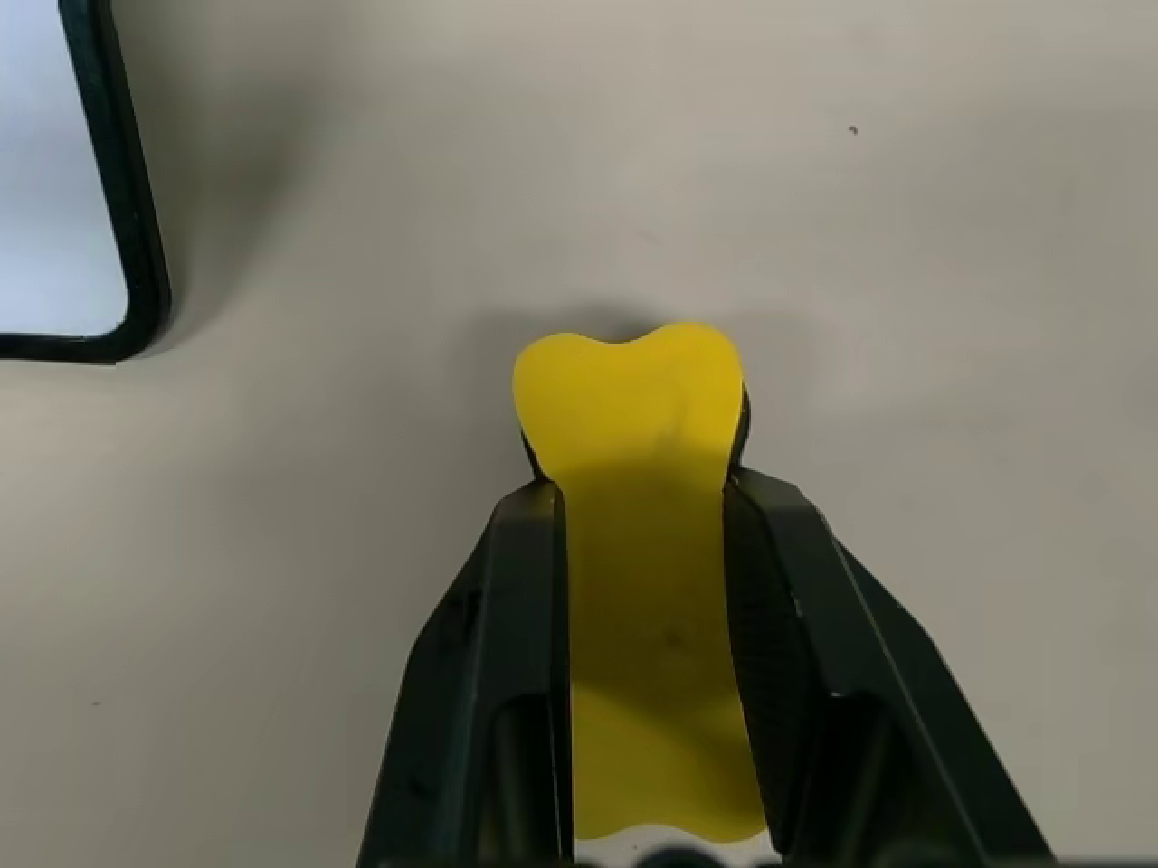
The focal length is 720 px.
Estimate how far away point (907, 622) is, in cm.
6.6
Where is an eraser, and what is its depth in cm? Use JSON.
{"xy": [637, 595], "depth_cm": 9.0}
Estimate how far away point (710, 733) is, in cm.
8.8
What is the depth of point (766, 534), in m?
0.075
